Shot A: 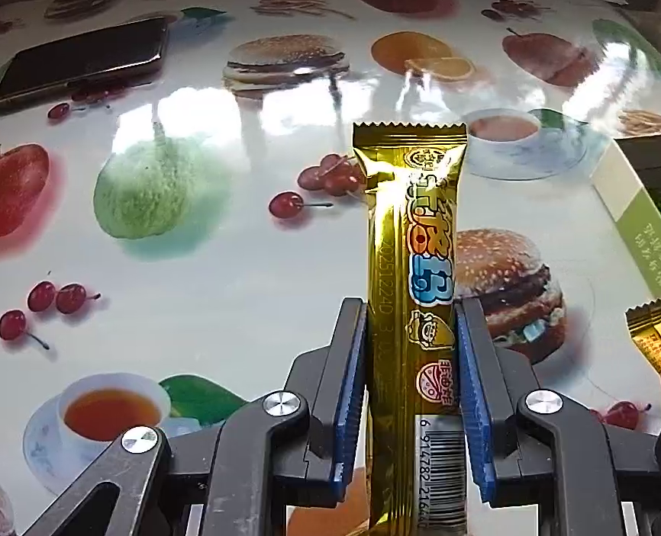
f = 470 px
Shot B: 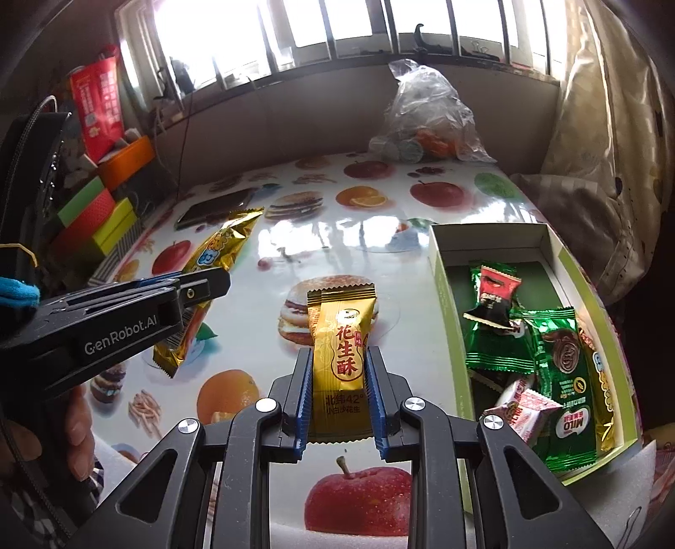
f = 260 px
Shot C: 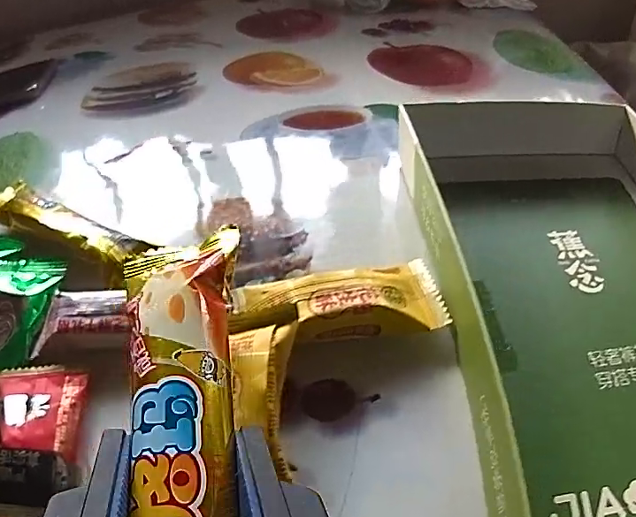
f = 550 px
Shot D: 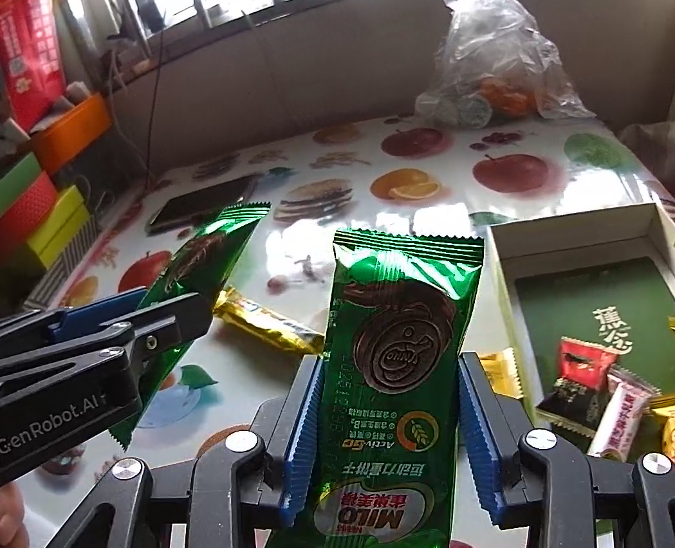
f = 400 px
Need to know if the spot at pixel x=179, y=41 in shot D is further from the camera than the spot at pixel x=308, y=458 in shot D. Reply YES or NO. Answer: YES
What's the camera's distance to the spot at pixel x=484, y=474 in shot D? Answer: roughly 2.9 in
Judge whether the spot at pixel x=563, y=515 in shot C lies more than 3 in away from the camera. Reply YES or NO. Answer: YES
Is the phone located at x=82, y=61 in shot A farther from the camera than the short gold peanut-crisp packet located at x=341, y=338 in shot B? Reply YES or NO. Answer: YES
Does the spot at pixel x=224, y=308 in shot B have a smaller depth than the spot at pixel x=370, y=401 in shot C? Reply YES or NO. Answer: NO
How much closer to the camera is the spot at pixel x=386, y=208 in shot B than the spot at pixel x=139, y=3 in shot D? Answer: 8.4 in
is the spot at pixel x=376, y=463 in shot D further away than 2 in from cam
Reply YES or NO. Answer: YES
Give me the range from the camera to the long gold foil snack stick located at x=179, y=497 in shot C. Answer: roughly 3.8 in
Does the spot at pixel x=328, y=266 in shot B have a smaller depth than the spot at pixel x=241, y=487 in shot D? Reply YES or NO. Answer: NO
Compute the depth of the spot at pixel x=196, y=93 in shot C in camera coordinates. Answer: roughly 15.0 in
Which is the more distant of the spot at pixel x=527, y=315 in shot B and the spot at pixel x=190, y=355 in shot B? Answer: the spot at pixel x=190, y=355 in shot B
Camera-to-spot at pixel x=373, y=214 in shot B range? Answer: roughly 13.2 in
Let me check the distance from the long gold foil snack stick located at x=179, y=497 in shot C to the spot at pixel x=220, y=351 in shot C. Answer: roughly 1.5 in
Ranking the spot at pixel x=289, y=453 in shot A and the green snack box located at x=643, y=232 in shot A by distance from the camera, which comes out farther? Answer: the green snack box located at x=643, y=232 in shot A
